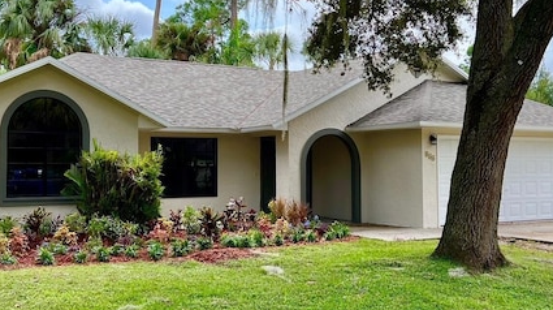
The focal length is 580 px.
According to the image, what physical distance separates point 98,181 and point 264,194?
5101 mm

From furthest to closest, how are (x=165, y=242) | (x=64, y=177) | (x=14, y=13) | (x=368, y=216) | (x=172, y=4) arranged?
(x=172, y=4), (x=14, y=13), (x=368, y=216), (x=64, y=177), (x=165, y=242)

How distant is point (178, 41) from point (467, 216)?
19198 mm

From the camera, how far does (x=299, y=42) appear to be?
9.87 metres

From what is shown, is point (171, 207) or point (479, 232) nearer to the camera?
point (479, 232)

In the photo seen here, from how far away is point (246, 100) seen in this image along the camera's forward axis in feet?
51.8

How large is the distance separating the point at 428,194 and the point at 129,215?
260 inches

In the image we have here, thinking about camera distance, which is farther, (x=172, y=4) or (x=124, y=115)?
(x=172, y=4)

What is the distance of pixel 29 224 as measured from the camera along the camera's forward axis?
10.2 metres

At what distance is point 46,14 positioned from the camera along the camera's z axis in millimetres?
21086

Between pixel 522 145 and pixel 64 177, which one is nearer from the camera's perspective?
pixel 64 177

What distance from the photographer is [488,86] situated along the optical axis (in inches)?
301

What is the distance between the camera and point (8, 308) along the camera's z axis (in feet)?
18.2

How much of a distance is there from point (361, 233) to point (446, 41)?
13.9 ft

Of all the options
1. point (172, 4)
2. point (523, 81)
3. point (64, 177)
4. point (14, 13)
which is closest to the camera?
point (523, 81)

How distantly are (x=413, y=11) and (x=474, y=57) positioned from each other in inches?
88.1

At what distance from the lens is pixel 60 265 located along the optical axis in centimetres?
807

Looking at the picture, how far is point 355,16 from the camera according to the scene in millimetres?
9681

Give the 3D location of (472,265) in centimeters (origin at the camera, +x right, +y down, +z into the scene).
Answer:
(254, 142, 769)

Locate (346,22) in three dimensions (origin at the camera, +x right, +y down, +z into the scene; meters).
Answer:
(1.14, -2.15, 9.44)

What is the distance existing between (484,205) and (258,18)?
151 inches

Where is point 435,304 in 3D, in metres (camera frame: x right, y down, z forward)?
(1.66, 1.56, 6.20)

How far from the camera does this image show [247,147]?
14833 mm
